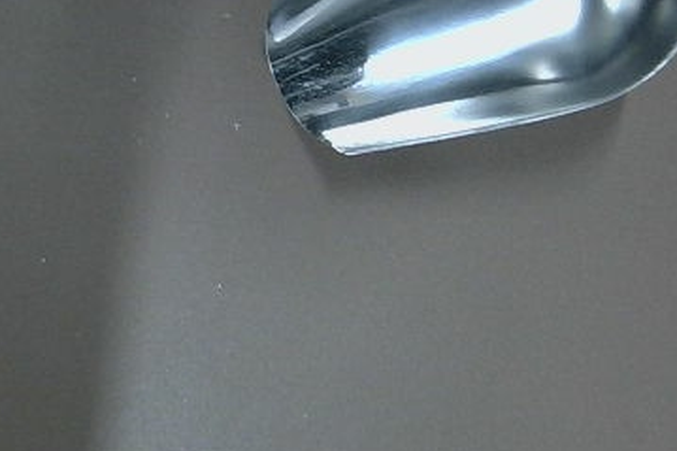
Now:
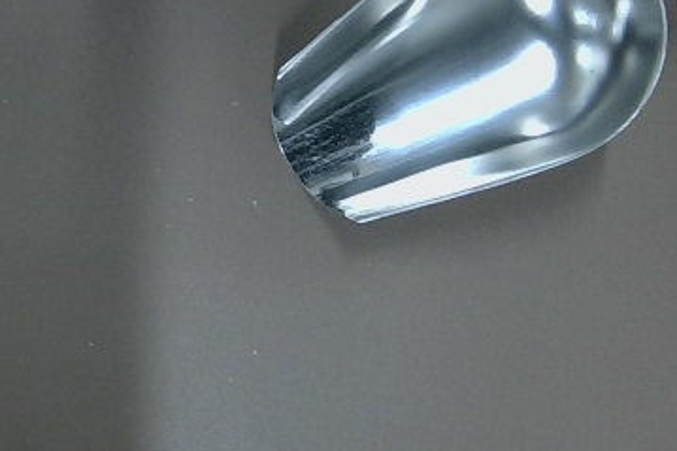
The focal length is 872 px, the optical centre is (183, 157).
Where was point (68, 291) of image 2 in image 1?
[25, 201]
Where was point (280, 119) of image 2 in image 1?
[271, 37]
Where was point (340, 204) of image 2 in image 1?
[327, 135]
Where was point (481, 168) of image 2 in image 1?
[484, 110]
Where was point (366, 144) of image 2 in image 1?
[360, 73]
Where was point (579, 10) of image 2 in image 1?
out of view
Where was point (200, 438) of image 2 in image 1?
[151, 372]
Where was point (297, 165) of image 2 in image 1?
[285, 88]
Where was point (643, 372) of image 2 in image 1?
[631, 350]
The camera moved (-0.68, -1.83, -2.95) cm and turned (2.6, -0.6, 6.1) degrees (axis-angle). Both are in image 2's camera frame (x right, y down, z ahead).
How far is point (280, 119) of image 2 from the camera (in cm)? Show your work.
In image 1: (271, 37)
Lens distortion: small
Corrected for the turn = (271, 37) rotated by (-2.6, 0.6, -6.1) degrees = (269, 68)
Shift in y = 68 - 119 = -51 px
Pixels from centre = 68 - 157 = -89 px
Depth = (focal length × move down - pixels from centre × move ahead) / shift = (872 × (-1.83) - (-89) × (-2.95)) / (-51) = (-1595.76 - 262.55) / (-51) = -1858.31 / (-51) = 36.4 cm
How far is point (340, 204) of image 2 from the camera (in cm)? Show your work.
In image 1: (327, 135)
Lens distortion: small
Corrected for the turn = (327, 135) rotated by (-2.6, 0.6, -6.1) degrees = (335, 159)
Shift in y = 159 - 204 = -45 px
Pixels from centre = 159 - 157 = 2 px
Depth = (focal length × move down - pixels from centre × move ahead) / shift = (872 × (-1.83) - 2 × (-2.95)) / (-45) = (-1595.76 - (-5.9)) / (-45) = -1589.86 / (-45) = 35.3 cm
